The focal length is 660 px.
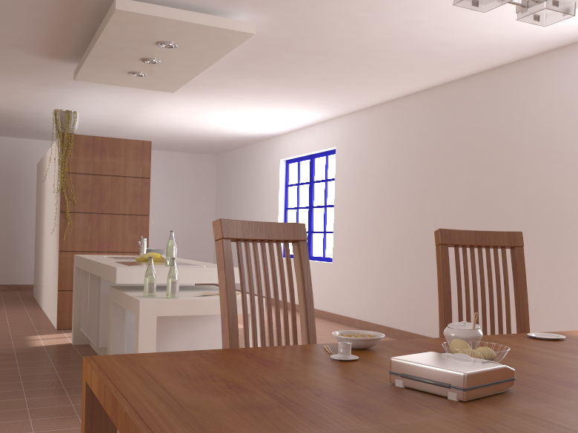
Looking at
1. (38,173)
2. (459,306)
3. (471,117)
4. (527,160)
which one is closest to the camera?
(459,306)

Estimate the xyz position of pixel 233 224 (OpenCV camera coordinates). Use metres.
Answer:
(-0.16, 0.02, 1.84)

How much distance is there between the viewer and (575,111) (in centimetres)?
473

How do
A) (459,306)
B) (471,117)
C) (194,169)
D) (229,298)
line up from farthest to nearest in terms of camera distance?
(194,169)
(471,117)
(459,306)
(229,298)

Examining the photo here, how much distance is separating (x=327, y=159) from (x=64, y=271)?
353cm

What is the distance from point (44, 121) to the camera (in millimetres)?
9199

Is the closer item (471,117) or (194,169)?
(471,117)

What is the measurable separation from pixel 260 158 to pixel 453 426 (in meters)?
9.52

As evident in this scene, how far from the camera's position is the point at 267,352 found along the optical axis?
1561 millimetres

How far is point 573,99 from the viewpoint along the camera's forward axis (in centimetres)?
475

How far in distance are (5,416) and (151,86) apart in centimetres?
345

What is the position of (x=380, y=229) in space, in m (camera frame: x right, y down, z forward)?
(0.99, 0.14, 7.08)

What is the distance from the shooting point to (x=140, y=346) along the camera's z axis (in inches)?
142

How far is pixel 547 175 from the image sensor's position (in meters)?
4.94

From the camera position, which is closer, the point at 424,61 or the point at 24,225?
the point at 424,61

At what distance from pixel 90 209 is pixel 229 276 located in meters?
5.45

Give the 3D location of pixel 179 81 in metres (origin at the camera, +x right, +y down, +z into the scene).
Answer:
(-0.96, -1.19, 5.91)

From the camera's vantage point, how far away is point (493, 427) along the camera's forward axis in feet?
3.17

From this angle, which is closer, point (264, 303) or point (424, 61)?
point (264, 303)

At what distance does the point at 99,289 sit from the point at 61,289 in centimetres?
202

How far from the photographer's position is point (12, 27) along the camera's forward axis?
5008 mm

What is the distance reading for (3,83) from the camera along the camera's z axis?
692cm

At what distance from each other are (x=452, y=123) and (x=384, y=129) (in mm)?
1161
